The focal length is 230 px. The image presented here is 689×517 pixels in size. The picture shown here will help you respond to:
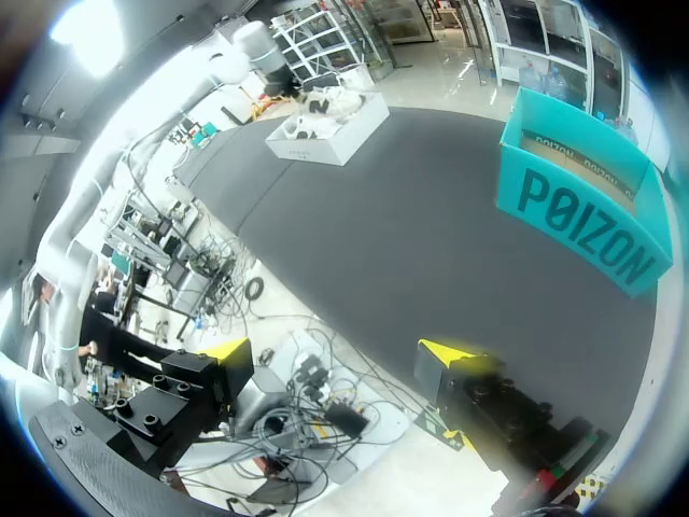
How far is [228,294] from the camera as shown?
1.80 meters

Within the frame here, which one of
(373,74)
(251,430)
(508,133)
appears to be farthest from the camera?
(373,74)

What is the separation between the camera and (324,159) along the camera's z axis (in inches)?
25.67

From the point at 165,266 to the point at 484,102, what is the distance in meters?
3.67

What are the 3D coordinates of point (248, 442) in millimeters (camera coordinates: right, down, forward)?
(-404, 826, 735)

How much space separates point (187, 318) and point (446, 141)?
243.4 cm

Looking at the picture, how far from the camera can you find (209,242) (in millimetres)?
2298

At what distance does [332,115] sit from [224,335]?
1729 millimetres

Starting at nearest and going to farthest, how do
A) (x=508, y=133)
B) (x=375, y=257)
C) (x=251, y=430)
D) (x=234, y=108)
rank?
(x=508, y=133), (x=375, y=257), (x=251, y=430), (x=234, y=108)

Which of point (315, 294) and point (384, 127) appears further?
point (384, 127)

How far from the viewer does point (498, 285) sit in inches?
12.18

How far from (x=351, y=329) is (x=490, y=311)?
9.75 inches

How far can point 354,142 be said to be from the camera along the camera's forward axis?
0.61m

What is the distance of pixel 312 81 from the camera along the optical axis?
1.23 metres

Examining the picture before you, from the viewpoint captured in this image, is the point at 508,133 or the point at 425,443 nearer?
the point at 508,133

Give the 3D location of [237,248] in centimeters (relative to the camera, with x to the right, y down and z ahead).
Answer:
(-95.1, -12.5, 203.9)

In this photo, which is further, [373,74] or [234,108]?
[234,108]

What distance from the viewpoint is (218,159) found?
135.7 cm

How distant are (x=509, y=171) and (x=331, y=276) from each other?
0.40 meters

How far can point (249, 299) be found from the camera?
5.478 feet

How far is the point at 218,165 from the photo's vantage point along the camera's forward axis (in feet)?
4.18

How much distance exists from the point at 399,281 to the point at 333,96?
62.5 centimetres

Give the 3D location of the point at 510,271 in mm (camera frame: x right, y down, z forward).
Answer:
(299, 18, 306)
